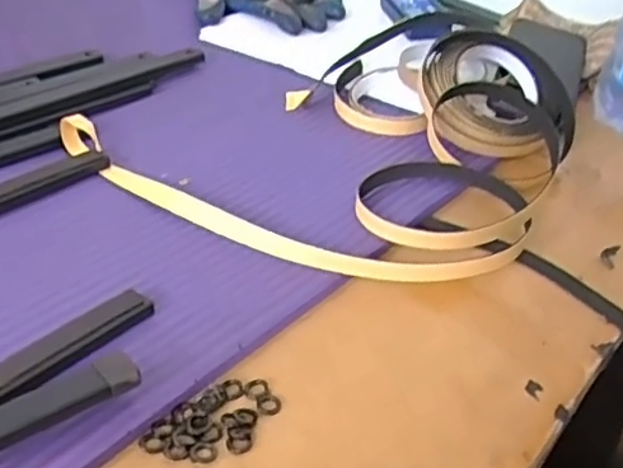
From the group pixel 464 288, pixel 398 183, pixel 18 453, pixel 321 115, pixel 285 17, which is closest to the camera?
pixel 18 453

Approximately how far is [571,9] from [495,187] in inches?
14.25

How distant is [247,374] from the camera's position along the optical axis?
40.1 cm

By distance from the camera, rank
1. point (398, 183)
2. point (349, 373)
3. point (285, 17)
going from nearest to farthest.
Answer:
point (349, 373), point (398, 183), point (285, 17)

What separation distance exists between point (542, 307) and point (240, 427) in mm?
214

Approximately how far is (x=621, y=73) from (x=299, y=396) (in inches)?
18.01

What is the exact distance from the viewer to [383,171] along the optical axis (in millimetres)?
601

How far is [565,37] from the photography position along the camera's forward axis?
2.495 ft

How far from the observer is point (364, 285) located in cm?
46.8

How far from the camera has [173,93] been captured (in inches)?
27.56

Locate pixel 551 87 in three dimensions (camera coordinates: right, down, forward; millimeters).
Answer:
(213, -130, 645)

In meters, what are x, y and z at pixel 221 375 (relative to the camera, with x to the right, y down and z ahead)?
(-0.049, 0.078, 0.399)

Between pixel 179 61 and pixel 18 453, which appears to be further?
pixel 179 61

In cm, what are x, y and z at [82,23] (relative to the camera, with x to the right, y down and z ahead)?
(-24.5, -22.5, 81.1)

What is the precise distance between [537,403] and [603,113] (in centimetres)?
37.4

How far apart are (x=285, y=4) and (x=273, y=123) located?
22.3 cm

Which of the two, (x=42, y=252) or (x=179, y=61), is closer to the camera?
(x=42, y=252)

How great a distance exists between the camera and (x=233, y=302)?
0.449 metres

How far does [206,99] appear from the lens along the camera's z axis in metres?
0.694

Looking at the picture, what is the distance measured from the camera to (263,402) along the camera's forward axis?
1.267 feet

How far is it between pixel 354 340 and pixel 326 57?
0.423m

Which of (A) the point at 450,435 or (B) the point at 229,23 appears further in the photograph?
(B) the point at 229,23

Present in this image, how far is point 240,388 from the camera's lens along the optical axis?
39.4 cm
